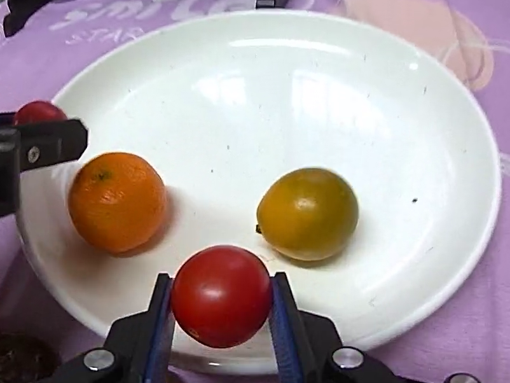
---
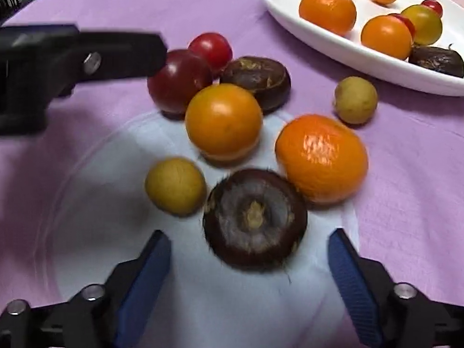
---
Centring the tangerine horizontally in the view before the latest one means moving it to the right.
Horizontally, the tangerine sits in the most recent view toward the right.
